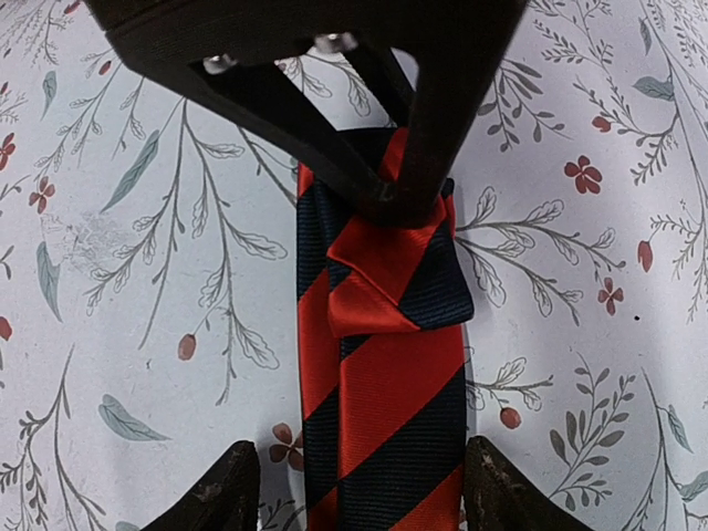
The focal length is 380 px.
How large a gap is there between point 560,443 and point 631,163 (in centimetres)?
11.3

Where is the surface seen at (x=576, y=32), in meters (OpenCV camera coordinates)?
(0.110, -0.114, 0.141)

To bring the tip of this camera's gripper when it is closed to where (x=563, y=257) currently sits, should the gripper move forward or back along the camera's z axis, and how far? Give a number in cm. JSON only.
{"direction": "forward", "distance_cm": 2.0}

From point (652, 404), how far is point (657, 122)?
0.13 m

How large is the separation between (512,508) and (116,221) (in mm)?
138

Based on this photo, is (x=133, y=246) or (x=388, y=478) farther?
(x=133, y=246)

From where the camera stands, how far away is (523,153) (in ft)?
0.40

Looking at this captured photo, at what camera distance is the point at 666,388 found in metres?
0.10

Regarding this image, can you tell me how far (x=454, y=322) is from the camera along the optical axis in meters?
0.09

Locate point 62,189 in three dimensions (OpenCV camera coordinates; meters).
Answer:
(-0.112, -0.028, 0.112)

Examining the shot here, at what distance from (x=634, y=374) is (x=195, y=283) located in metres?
0.15

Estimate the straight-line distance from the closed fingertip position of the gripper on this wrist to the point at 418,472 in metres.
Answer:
0.02

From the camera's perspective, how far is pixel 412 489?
0.08m

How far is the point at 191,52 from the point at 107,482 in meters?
0.12

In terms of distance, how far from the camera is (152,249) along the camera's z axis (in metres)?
0.11

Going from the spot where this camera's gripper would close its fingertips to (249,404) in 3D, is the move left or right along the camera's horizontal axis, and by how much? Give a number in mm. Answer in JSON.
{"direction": "left", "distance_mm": 32}

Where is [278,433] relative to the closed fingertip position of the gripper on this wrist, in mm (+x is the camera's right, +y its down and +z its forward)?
(-23, -4, 4)

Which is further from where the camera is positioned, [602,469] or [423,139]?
[602,469]

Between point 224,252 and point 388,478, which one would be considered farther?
point 224,252

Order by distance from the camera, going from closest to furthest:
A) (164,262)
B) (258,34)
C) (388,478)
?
(258,34) < (388,478) < (164,262)

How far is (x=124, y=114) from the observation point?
4.74 inches

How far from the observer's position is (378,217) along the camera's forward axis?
96 millimetres

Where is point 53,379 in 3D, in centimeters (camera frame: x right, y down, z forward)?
(-10.4, 4.0, 9.7)

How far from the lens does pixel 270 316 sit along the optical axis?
0.10 metres

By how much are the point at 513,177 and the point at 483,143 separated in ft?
0.05

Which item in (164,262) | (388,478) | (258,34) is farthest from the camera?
(164,262)

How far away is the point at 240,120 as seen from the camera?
0.225 ft
